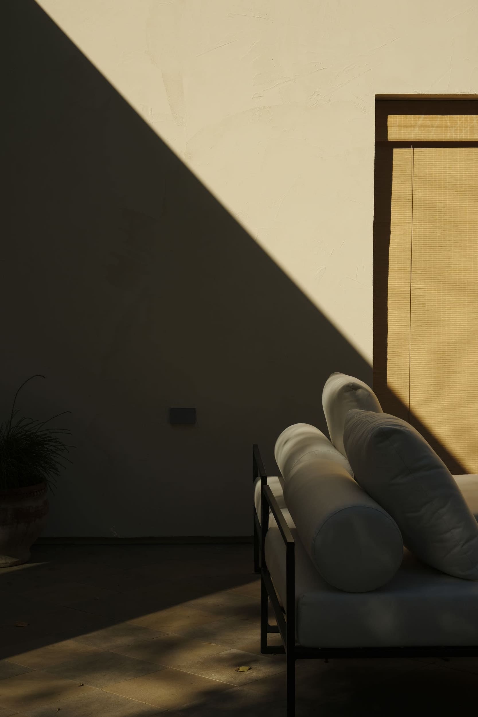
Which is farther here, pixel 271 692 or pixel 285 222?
pixel 285 222

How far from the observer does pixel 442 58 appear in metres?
4.75

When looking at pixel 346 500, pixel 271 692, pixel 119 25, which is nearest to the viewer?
pixel 346 500

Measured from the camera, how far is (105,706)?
2.57m

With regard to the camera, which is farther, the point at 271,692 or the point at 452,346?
the point at 452,346

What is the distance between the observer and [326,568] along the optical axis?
208 cm

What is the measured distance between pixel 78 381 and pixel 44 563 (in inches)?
43.1

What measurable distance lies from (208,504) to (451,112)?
2.84 meters

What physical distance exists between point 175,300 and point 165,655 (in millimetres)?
2331

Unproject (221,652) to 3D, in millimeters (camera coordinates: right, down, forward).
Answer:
(-68, 1133, 3053)

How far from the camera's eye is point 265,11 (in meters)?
4.73

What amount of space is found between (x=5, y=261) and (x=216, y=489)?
6.22 feet

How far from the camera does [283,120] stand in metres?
4.77

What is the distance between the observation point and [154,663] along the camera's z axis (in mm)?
2957

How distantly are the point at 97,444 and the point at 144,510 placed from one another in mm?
495

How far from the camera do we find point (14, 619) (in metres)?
3.46

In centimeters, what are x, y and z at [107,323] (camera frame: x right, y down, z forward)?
(-80, -21, 482)

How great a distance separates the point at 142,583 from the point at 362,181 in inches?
104

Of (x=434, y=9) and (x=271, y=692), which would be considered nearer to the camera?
(x=271, y=692)

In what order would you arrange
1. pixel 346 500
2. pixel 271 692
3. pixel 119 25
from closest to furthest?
pixel 346 500
pixel 271 692
pixel 119 25

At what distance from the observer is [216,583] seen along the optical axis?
400 cm

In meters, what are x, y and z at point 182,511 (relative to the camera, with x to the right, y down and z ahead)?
(-0.35, 0.94, 4.87)

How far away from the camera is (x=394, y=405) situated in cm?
494
